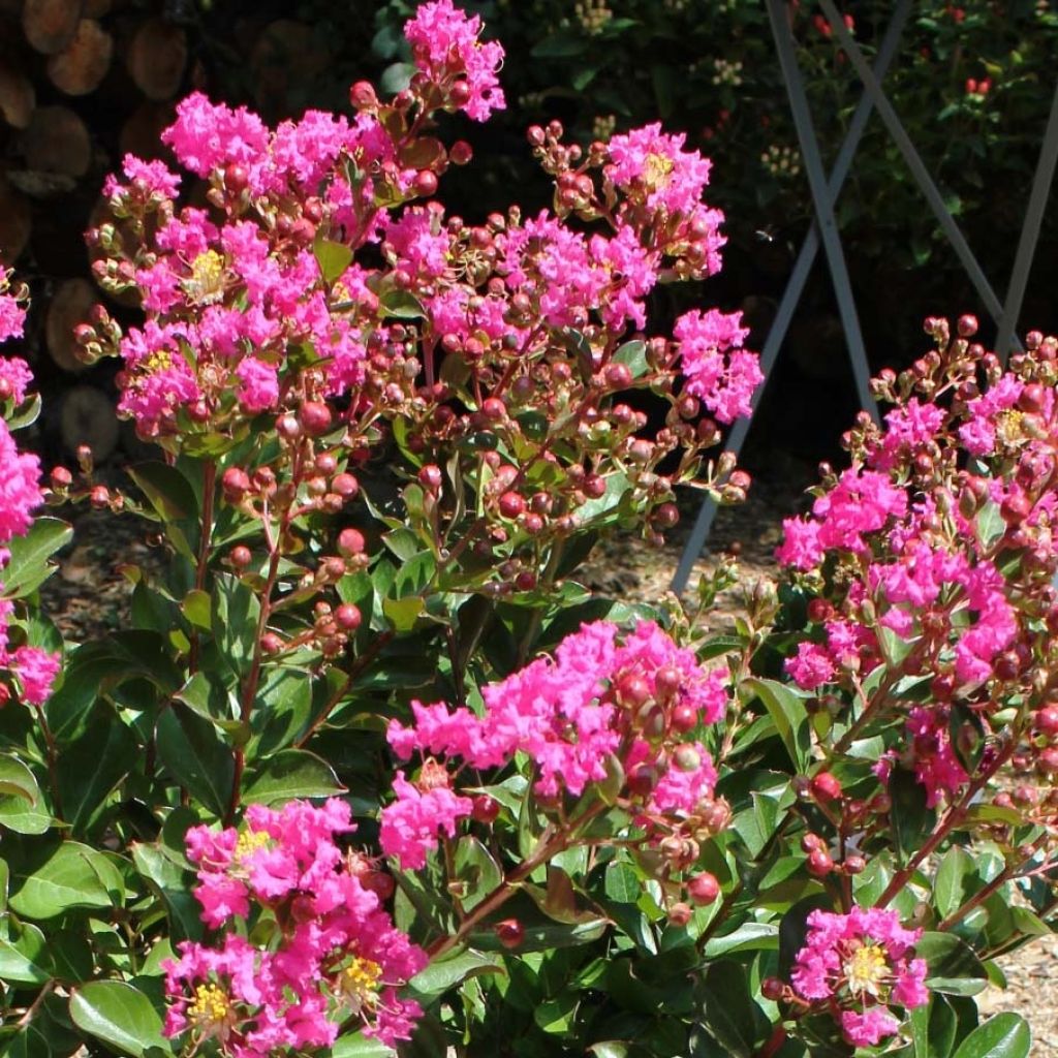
For the cut log end at (158, 58), is its width over 0.6 feet? Write 1 for yes and 0 for no.
0
teleop here, will the green leaf at (94, 767) fit between the pads at 0.23 feet open? Write 1 for yes and 0 for no.
1
What's the camera depth reading for the cut log end at (158, 58)? (in feet) A rough figure will do. Reply in plain English.
Measured from the camera, the cut log end at (158, 58) is 8 feet away.
Tell me the distance from the viewpoint to the green leaf at (94, 767). (in feet) A rough figure will do. Reply in plain English.
Along the camera's viewing axis, the green leaf at (94, 767) is 4 feet out.
Next, the distance between the cut log end at (158, 58) and the green leaf at (94, 767). (in feet) A rough figure will do. Reply in plain English.
The Euclidean distance from the cut log end at (158, 58) to the green leaf at (94, 767) measures 4 feet.
